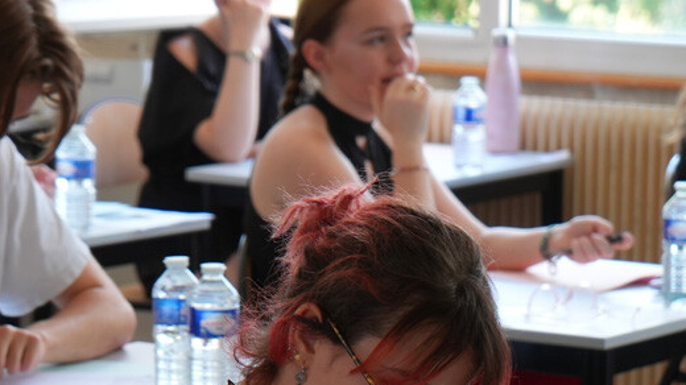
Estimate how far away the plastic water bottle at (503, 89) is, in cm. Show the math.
Endpoints: (503, 26), (503, 153)
Physical size ≈ 35.2 cm
Size in pixels = 153 - 26 = 127 px
Focal length ≈ 1950 px
Distance from the camera = focal length · physical size / size in pixels = 1950 · 35.2 / 127 = 540.5 cm
